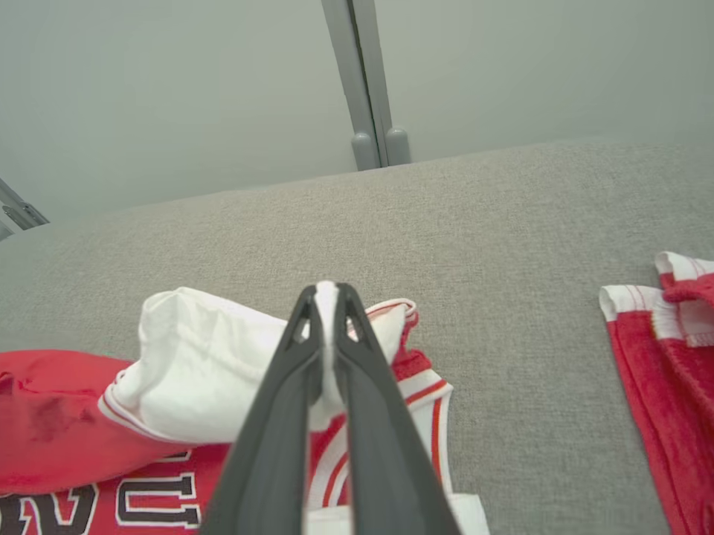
Which sits in front relative to the camera, the surface at x=615, y=149 or the surface at x=674, y=262? Use a full sentence.
Between the surface at x=615, y=149 and the surface at x=674, y=262, the one that comes first in depth is the surface at x=674, y=262.

The surface at x=170, y=129: more than 200 centimetres from the lens or not?
No

Estimate how far from the lens the surface at x=575, y=339 is. Use a full sentence.
The surface at x=575, y=339 appears at a camera distance of 21.9 centimetres.

Measure the surface at x=352, y=107 to the surface at x=203, y=328, straight line. Use a full sentence.
The surface at x=352, y=107 and the surface at x=203, y=328 sit about 63.2 centimetres from each other.

Of the surface at x=203, y=328 and the surface at x=352, y=107, is the latter farther from the camera?
Yes

Depth of the surface at x=584, y=82 from the viewer? Use a full sentence.
The z-distance from the camera to the surface at x=584, y=82 is 59.5 centimetres.

How far from the surface at x=615, y=149 is the surface at x=170, y=129? Use a full sentence.
As the crow flies, the surface at x=170, y=129 to the surface at x=615, y=149 is 75.2 centimetres.

